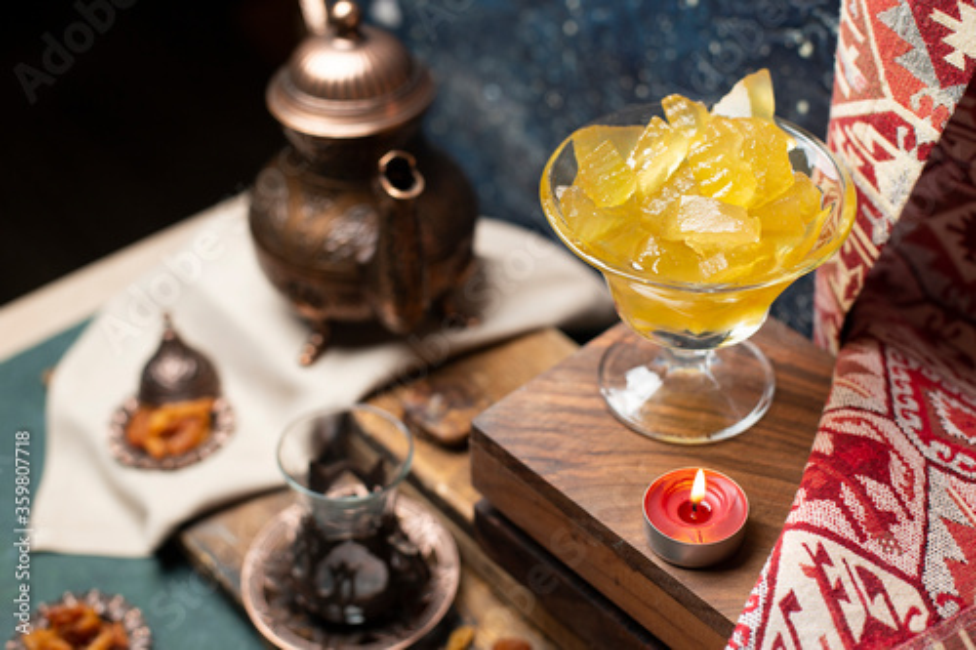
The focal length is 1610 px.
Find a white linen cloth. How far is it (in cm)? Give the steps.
Position in the image: (250, 375)
Edge pixels: (47, 457), (563, 250)
Size in the image = sqrt((563 - 47)^2 + (457 - 250)^2) = 556 px
Actual size: about 29.7 cm
Depth = focal length * actual size / size in the image = 1610 * 29.7 / 556 = 86.0 cm
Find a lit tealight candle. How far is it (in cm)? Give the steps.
Position in the image: (695, 516)
Edge pixels: (645, 514), (746, 518)
Size in the image = sqrt((746 - 645)^2 + (518 - 514)^2) = 101 px
Actual size: about 3.9 cm
Depth = focal length * actual size / size in the image = 1610 * 3.9 / 101 = 62.2 cm
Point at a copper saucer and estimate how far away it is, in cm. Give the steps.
Position in the image: (352, 637)
Edge pixels: (244, 600), (459, 574)
Size in the image = sqrt((459 - 244)^2 + (600 - 574)^2) = 217 px
Actual size: about 9.8 cm
Depth = focal length * actual size / size in the image = 1610 * 9.8 / 217 = 72.7 cm
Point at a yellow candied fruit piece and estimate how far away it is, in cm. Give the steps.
Position in the image: (711, 225)
Edge pixels: (666, 223), (758, 229)
Size in the image = sqrt((758 - 666)^2 + (229 - 223)^2) = 92 px
Actual size: about 3.3 cm
Depth = focal length * actual size / size in the image = 1610 * 3.3 / 92 = 57.8 cm
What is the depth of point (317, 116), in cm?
77.3
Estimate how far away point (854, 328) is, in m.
0.69
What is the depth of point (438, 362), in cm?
83.7
